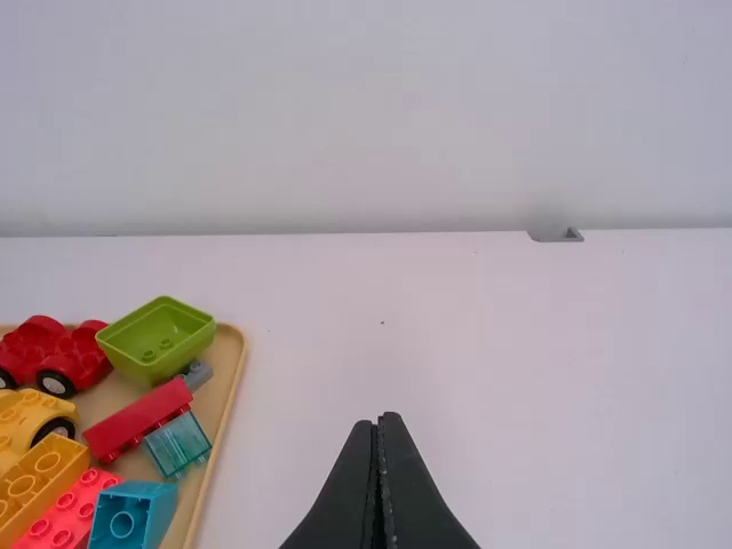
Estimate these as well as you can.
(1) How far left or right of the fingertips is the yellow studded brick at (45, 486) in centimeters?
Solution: left 18.5 cm
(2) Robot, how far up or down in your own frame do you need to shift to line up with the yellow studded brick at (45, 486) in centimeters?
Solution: down 14.0 cm
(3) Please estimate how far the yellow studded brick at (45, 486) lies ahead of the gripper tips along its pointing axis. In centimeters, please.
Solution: 10.1 cm
